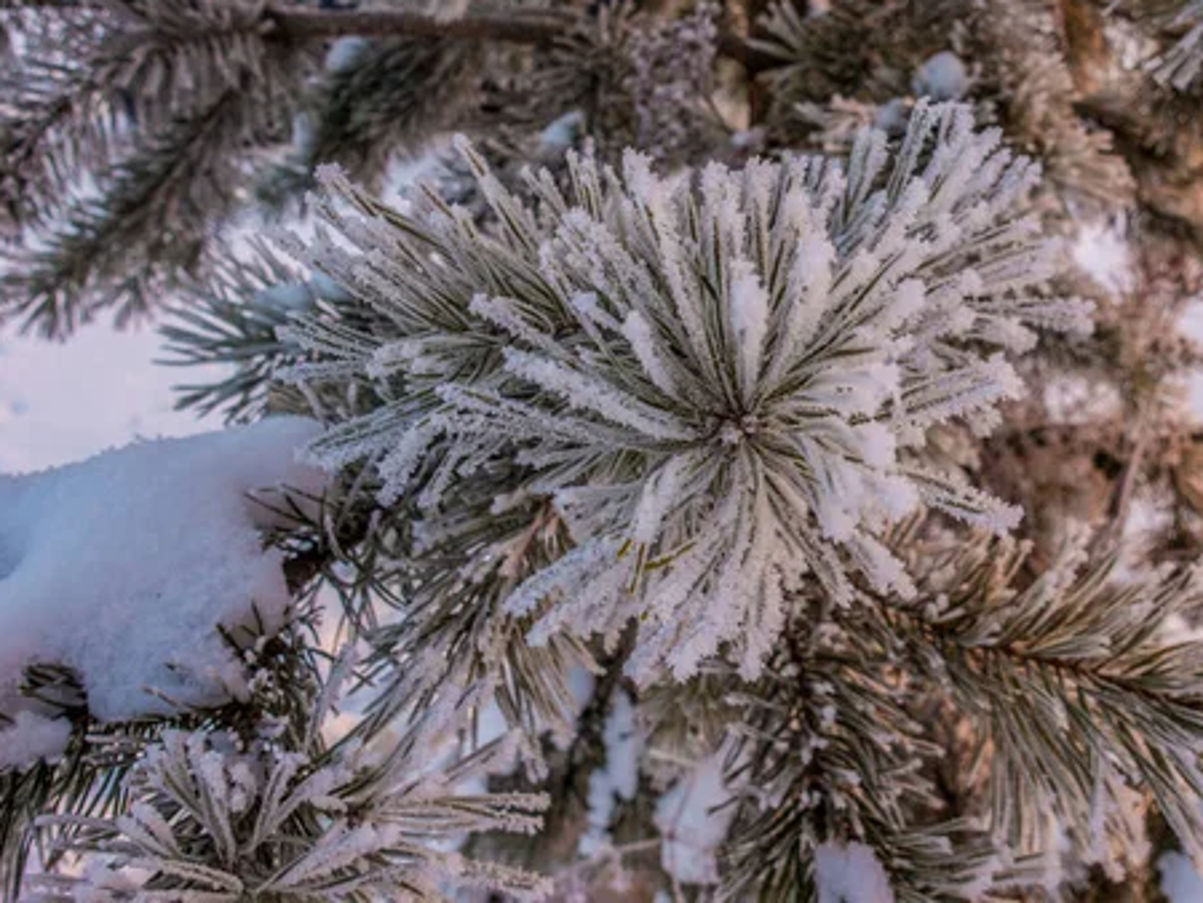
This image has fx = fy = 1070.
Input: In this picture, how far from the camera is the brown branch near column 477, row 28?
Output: roughly 338 millimeters
